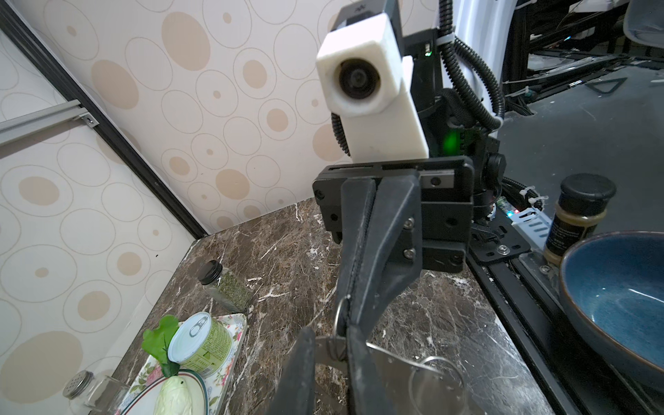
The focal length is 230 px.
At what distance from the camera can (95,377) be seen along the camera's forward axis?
37.7 centimetres

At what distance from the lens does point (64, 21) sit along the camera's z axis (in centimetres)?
50.7

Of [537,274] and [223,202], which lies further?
[223,202]

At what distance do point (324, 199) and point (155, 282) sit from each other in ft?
2.319

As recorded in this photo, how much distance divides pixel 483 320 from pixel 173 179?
0.832m

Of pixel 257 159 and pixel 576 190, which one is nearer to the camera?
pixel 576 190

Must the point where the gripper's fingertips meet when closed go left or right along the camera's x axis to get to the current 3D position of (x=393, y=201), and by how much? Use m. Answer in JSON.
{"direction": "right", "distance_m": 0.034}

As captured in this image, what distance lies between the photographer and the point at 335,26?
4.27 inches

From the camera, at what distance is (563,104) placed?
1.746 ft

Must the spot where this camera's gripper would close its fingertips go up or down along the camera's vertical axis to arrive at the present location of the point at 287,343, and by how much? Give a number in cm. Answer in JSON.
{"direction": "down", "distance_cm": 15.3}

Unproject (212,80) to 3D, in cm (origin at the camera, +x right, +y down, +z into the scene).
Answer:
(-28.8, -29.2, 57.2)

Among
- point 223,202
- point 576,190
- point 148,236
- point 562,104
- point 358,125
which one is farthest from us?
point 223,202

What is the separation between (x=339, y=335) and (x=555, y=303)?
323mm

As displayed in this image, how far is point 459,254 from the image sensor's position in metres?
0.145

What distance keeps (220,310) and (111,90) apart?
1.916ft

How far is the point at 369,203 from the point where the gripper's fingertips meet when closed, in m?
0.066

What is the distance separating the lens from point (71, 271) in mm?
490

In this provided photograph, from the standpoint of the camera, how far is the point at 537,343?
10.19 inches

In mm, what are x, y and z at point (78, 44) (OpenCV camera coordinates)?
(-575, -349, 529)

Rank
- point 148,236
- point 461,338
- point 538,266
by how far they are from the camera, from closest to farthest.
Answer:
1. point 461,338
2. point 538,266
3. point 148,236

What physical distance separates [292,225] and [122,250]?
17.18 inches

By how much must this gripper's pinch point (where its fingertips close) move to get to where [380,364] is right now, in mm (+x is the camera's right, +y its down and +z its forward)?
(39, 63, 83)

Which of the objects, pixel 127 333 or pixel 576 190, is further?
pixel 127 333

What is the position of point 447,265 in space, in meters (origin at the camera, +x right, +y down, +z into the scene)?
(0.077, 0.036, 0.151)

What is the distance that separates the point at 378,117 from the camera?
132 mm

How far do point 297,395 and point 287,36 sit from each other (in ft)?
2.046

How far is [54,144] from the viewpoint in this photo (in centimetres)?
52.2
